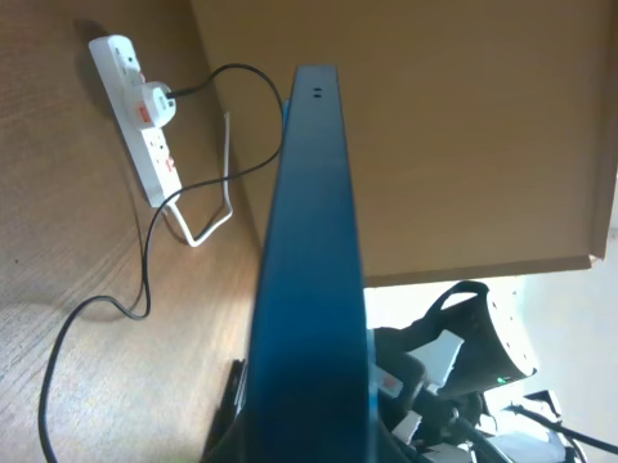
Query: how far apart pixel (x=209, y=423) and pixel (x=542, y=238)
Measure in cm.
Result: approx. 104.1 centimeters
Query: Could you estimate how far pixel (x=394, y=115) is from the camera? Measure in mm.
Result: approx. 860 millimeters
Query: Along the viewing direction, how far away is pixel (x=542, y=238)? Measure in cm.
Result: approx. 94.6 centimeters
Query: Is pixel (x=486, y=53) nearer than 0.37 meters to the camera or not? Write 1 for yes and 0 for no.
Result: 0
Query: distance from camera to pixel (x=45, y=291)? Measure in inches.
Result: approx. 14.1 inches
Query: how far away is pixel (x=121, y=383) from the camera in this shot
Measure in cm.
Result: approx. 43.9 centimeters
